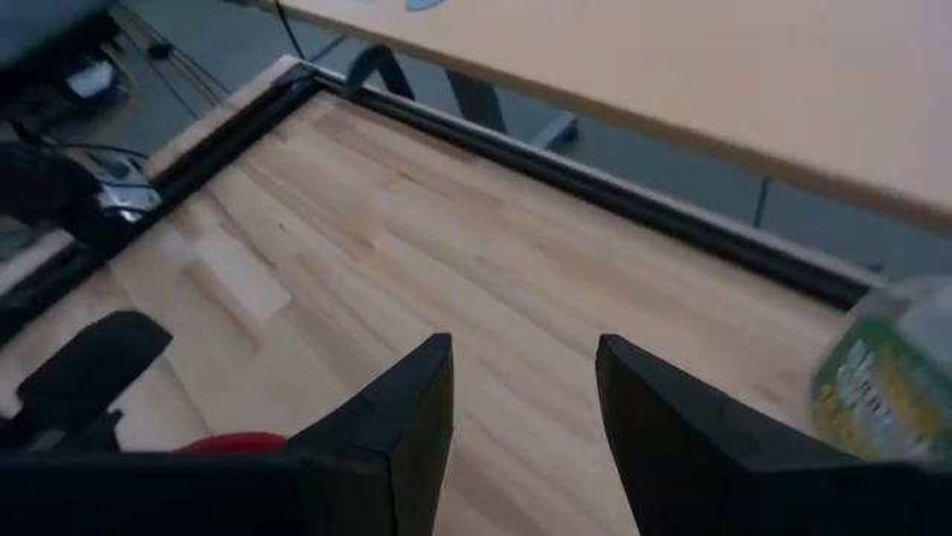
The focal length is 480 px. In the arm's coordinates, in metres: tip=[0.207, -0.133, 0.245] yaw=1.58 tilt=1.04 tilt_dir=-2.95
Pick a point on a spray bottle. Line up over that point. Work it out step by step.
Spray bottle: pixel (885, 371)
Going straight down, the gripper lands: below the picture
Offset right in the picture ≈ 0.139 m
Offset up in the picture ≈ 0.047 m
Picture right, in the arm's axes = (cos(yaw), sin(yaw)) = (cos(1.58), sin(1.58)) = (-0.009, 1.000)
Picture up, in the arm's axes = (-sin(yaw), cos(yaw)) = (-1.000, -0.009)
Move = offset right × picture right + offset up × picture up = 0.139 × (-0.009, 1.000) + 0.047 × (-1.000, -0.009) = (-0.048, 0.139) m
Target = tip + move = (0.207, -0.133) + (-0.048, 0.139) = (0.159, 0.006) m
Length of the move = √((-0.048)² + 0.139²) = 0.147 m
Lined up to begin with (within 0.02 m)? 0.147 ≥ 0.02, so no
